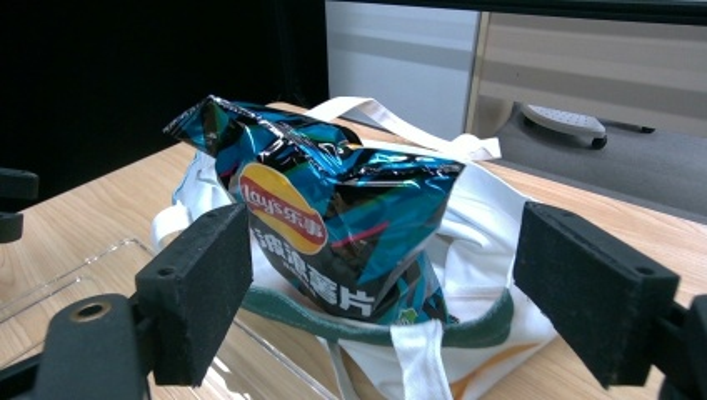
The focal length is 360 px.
**Distance of point (347, 179) from the lens?**
around 6.0 inches

**How far from point (566, 285) is point (609, 84)?**
around 55.0 inches

**how far point (70, 254) from point (354, 72)**
around 56.3 inches

**Report the depth value at point (566, 285).**
around 3.1 inches

**Which one's nearer, point (354, 72) or point (70, 254)?**
point (70, 254)

